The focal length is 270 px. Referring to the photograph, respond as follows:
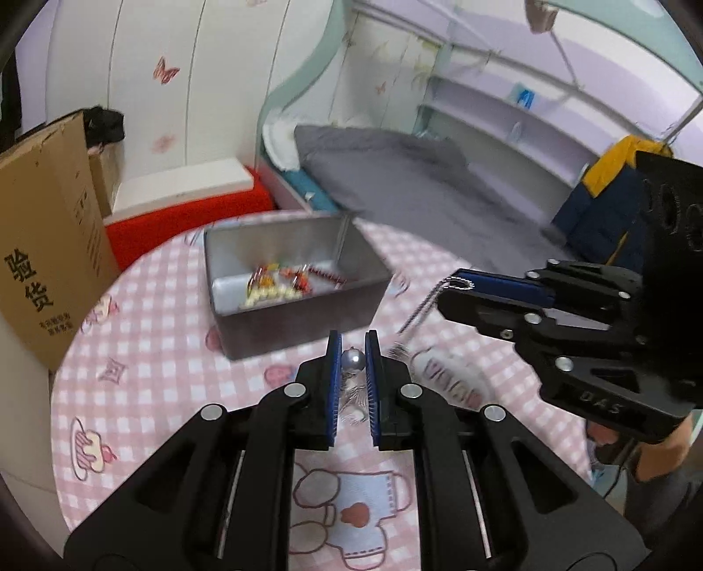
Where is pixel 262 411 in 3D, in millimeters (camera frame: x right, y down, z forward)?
(-26, 40, 67)

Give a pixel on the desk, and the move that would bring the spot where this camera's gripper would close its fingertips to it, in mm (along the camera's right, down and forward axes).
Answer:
[176,352], offset (-147, 32, 54)

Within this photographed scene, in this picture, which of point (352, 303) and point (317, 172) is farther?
point (317, 172)

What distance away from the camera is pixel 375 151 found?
1207mm

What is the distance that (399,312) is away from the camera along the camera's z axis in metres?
0.279

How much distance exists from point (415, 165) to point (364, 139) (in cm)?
28.0

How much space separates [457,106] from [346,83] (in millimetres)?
746

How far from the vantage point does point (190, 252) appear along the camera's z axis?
0.266 metres

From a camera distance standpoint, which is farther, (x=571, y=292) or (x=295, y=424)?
(x=571, y=292)

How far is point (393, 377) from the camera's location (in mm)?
87

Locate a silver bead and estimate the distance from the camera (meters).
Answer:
(353, 359), 0.118 meters

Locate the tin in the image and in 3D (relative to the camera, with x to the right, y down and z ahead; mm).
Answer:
[308, 316], at (-34, 34, 198)

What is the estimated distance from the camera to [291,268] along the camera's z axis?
0.926 ft

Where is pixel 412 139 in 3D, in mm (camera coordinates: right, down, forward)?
(322, -729, 1352)

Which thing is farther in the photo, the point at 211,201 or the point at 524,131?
the point at 524,131

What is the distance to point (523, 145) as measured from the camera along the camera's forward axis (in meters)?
1.199

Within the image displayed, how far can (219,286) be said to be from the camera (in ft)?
0.799

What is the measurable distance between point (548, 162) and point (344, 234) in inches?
57.53

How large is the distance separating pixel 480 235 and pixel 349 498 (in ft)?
3.003

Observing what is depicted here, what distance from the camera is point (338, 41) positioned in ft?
3.280
